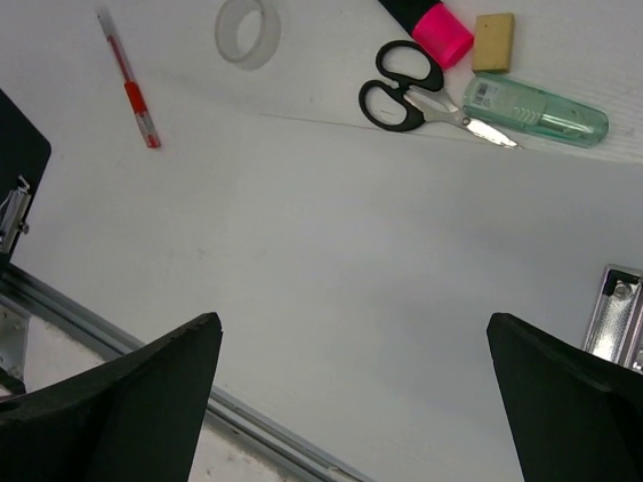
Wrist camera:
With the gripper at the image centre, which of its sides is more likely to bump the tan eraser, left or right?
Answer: right
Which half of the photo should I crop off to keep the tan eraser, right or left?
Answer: left
